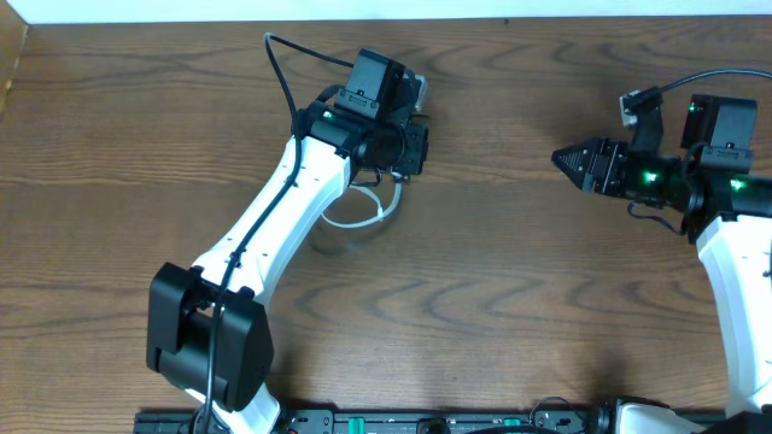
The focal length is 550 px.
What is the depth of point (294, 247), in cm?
51.3
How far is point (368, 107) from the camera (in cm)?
60.2
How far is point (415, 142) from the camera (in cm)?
70.5
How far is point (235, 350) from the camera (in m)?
0.434
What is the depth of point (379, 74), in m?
0.595
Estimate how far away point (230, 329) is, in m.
0.427
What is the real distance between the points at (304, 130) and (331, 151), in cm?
3.7
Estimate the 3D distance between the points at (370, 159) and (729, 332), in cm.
37.0
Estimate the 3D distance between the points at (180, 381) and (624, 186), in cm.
52.5
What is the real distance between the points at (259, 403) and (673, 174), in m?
0.525
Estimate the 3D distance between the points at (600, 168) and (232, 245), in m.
0.444
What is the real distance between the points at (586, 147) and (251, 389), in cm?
47.4
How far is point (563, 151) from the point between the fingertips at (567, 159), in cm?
3.7
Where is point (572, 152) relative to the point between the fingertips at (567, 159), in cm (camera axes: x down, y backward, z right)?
-0.4, 4.7, -0.9
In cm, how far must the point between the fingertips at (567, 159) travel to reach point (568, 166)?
4.8
